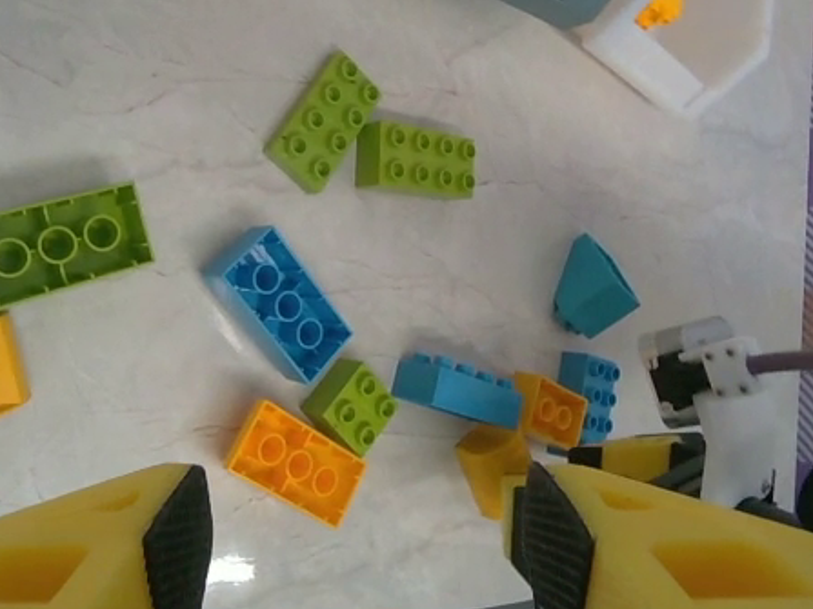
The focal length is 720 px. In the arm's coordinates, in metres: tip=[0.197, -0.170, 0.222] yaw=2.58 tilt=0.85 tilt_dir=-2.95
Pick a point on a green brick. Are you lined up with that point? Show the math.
Green brick: at (31, 251)
Where the gripper would land if lowered vertically: (5, 377)
Error right in the image: about 0.007 m
Error up in the image: about 0.042 m
Image right, in the arm's axes = (cos(yaw), sin(yaw)) = (cos(2.58), sin(2.58)) = (-0.846, 0.533)
Image up, in the arm's axes = (-sin(yaw), cos(yaw)) = (-0.533, -0.846)
Move = error right * image right + error up * image up = 0.007 * (-0.846, 0.533) + 0.042 * (-0.533, -0.846) = (-0.028, -0.032) m
Goal = tip + move = (0.197, -0.170) + (-0.028, -0.032) = (0.169, -0.202) m
Distance to move = sqrt((-0.028)^2 + (-0.032)^2) = 0.043 m
Lined up (within 0.02 m)? 0.043 >= 0.02, so no
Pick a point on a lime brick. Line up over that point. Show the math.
Lime brick: at (415, 160)
Where the gripper would land if lowered vertically: (5, 377)
Error right in the image: about 0.180 m
Error up in the image: about 0.091 m
Image right, in the arm's axes = (cos(yaw), sin(yaw)) = (cos(2.58), sin(2.58)) = (-0.846, 0.533)
Image up, in the arm's axes = (-sin(yaw), cos(yaw)) = (-0.533, -0.846)
Move = error right * image right + error up * image up = 0.180 * (-0.846, 0.533) + 0.091 * (-0.533, -0.846) = (-0.201, 0.019) m
Goal = tip + move = (0.197, -0.170) + (-0.201, 0.019) = (-0.004, -0.151) m
Distance to move = sqrt((-0.201)^2 + 0.019^2) = 0.202 m
Lined up before moving (within 0.02 m)? 0.202 >= 0.02, so no
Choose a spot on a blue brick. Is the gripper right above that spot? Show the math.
Blue brick: at (257, 275)
Where the gripper would land if lowered vertically: (5, 377)
Error right in the image: about 0.097 m
Error up in the image: about 0.035 m
Image right, in the arm's axes = (cos(yaw), sin(yaw)) = (cos(2.58), sin(2.58)) = (-0.846, 0.533)
Image up, in the arm's axes = (-sin(yaw), cos(yaw)) = (-0.533, -0.846)
Move = error right * image right + error up * image up = 0.097 * (-0.846, 0.533) + 0.035 * (-0.533, -0.846) = (-0.101, 0.022) m
Goal = tip + move = (0.197, -0.170) + (-0.101, 0.022) = (0.096, -0.148) m
Distance to move = sqrt((-0.101)^2 + 0.022^2) = 0.103 m
Lined up (within 0.02 m)? 0.103 >= 0.02, so no
